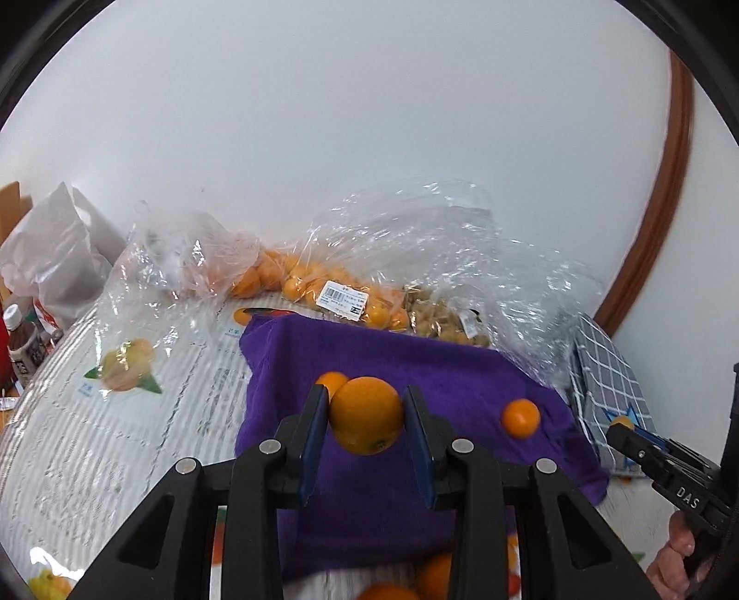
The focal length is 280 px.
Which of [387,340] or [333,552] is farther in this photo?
[387,340]

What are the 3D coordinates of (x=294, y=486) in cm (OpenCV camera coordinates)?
(-2.0, 4.6, 6.8)

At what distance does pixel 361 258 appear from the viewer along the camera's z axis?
0.376m

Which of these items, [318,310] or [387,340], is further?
[318,310]

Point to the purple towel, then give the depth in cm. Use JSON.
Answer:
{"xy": [444, 369], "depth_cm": 31.1}

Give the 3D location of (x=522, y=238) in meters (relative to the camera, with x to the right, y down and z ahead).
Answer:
(0.276, -0.144, 0.435)

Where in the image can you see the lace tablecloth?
(93, 416)

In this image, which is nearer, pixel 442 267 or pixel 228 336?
pixel 228 336

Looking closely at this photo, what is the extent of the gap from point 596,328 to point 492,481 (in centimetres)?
53.7

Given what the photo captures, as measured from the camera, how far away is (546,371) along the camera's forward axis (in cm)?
30.8

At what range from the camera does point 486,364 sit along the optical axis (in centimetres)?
32.0

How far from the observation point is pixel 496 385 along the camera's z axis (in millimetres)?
316

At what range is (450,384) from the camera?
301mm

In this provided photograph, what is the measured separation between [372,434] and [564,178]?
0.523 metres

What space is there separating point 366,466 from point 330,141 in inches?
14.99

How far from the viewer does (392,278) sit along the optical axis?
385 millimetres

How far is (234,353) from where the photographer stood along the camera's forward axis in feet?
0.833

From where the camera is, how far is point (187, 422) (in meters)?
0.178

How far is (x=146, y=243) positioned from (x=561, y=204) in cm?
63.1
